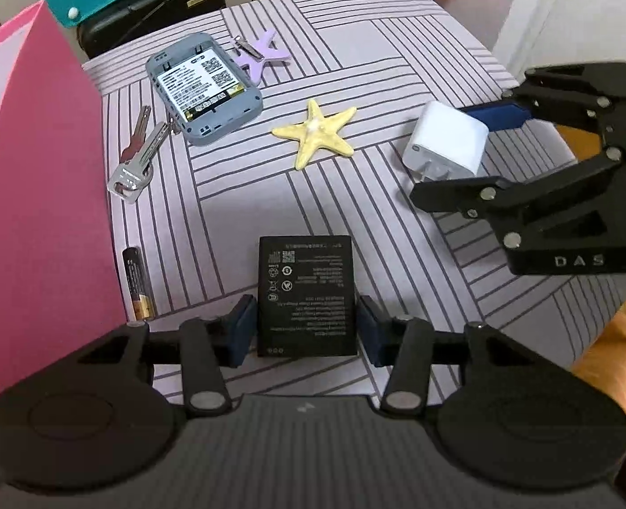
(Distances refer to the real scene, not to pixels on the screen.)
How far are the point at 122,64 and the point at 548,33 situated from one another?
868 millimetres

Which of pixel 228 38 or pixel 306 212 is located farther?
pixel 228 38

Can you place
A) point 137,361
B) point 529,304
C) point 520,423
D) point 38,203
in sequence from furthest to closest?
point 529,304 → point 38,203 → point 137,361 → point 520,423

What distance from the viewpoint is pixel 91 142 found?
7.16 inches

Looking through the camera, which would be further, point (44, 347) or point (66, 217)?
point (66, 217)

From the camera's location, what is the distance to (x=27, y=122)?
0.103m

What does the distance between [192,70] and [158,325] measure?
178mm

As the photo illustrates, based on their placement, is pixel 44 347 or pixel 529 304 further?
pixel 529 304

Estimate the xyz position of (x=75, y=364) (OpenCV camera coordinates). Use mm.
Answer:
(-55, 28, 62)

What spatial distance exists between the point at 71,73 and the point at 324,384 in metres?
0.256

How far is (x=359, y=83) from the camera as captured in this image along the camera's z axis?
0.223 meters

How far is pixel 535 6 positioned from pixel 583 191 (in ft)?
2.264

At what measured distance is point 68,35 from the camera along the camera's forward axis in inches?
22.30

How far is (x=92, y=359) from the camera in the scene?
0.070 m

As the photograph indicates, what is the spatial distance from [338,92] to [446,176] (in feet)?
0.341

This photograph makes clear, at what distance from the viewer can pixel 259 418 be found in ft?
0.185

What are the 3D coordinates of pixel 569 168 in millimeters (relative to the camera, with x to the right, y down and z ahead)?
(105, -32, 104)

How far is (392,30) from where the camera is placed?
247mm

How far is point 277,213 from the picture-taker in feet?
0.619

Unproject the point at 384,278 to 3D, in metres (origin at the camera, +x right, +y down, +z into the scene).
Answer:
(0.039, 0.013, 0.177)

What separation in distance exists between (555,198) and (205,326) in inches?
5.49

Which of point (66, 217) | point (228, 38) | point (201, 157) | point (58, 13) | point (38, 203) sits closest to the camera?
point (38, 203)

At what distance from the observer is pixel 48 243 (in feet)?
0.352
